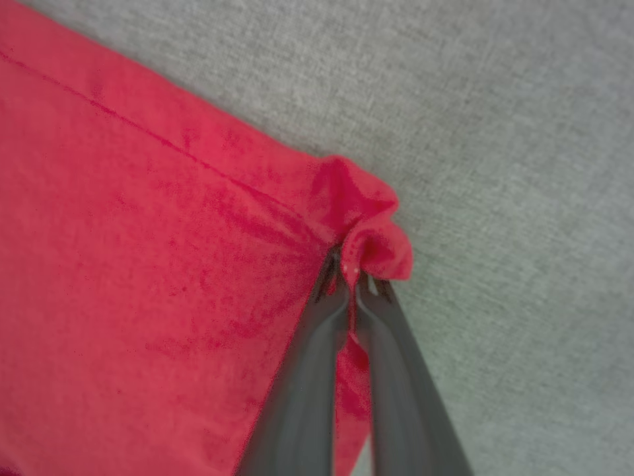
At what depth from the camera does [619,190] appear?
85 millimetres

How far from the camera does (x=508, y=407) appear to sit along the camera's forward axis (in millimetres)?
107

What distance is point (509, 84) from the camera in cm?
8.0

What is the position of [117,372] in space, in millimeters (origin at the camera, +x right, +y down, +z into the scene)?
(-65, 44, 110)

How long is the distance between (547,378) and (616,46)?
10.3 centimetres

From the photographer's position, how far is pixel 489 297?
0.096 m

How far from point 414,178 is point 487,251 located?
0.032 meters

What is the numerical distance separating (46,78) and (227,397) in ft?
0.346

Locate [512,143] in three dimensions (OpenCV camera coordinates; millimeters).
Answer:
(54, -26, 84)

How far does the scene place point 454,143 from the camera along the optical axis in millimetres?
85

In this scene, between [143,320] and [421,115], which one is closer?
[421,115]

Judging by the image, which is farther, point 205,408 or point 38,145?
point 205,408

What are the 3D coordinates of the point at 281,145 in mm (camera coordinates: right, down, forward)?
(-10, -25, 87)

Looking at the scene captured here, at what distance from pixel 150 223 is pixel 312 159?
0.050m

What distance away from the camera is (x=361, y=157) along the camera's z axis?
0.286 ft

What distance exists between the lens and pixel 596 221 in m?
0.087

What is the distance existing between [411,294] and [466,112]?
2.13 inches

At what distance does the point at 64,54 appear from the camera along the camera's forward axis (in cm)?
8.4

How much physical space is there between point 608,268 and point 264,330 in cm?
10.9

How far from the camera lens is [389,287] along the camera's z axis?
8.3 centimetres

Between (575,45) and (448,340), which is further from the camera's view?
(448,340)
